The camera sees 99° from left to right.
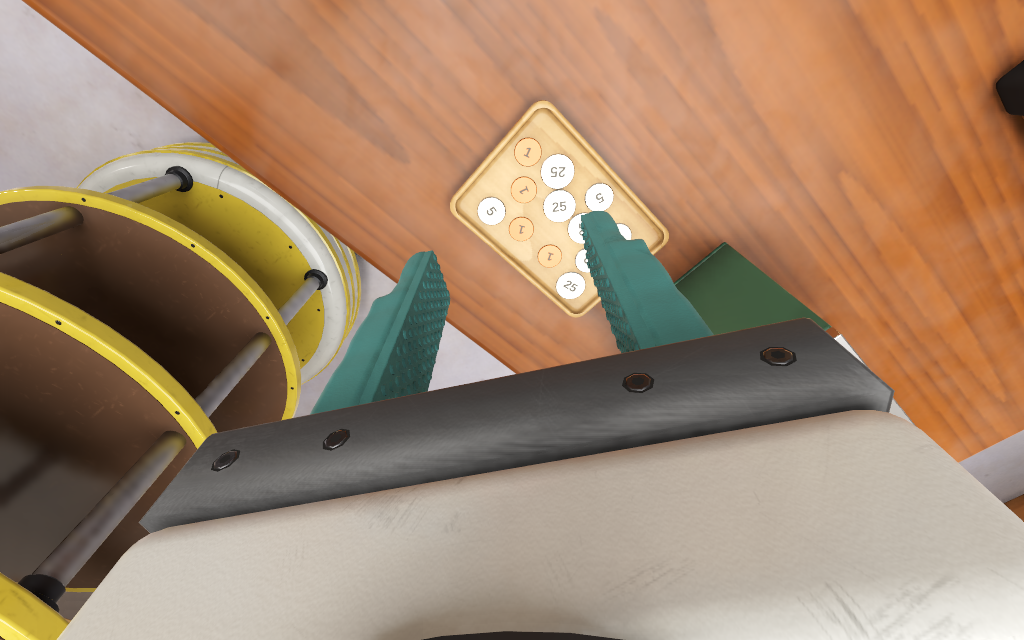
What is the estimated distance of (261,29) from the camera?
10.66 inches

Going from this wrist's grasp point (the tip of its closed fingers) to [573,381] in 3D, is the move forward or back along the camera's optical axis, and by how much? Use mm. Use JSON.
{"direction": "back", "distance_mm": 112}

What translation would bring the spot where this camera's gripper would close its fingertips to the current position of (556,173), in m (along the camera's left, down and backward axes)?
(-0.031, -0.077, -0.126)

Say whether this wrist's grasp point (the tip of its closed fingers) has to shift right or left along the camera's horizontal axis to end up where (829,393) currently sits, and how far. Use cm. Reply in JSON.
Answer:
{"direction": "right", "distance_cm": 4.2}

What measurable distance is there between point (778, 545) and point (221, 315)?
2.757 ft

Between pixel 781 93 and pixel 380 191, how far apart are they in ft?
0.920

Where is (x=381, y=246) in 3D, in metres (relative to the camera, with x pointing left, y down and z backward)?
(0.101, -0.057, -0.341)

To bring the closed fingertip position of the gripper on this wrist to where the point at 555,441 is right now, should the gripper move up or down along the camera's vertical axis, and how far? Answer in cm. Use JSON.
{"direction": "down", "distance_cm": 4.2}

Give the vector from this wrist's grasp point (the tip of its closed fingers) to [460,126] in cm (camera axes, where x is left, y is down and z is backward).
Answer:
(3.5, -10.6, -11.5)

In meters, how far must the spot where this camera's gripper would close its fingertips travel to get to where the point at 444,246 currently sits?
0.169

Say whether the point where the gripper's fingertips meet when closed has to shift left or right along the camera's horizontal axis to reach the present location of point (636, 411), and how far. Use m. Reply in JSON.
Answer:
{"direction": "right", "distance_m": 0.018}

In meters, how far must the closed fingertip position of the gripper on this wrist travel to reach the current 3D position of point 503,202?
0.150

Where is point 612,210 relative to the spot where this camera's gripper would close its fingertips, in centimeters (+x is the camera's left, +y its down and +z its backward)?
(-7.4, -5.5, -14.1)

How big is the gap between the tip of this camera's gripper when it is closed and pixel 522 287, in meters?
0.176

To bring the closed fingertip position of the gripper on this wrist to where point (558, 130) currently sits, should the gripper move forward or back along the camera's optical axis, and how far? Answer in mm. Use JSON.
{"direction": "forward", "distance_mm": 114}

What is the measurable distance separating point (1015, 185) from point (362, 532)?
0.488 m

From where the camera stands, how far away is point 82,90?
94.5 cm

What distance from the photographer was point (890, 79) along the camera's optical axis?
289mm

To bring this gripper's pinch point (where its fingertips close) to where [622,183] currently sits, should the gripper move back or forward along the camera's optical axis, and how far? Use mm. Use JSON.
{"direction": "forward", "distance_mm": 126}

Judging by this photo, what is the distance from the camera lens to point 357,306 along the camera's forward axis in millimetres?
1121
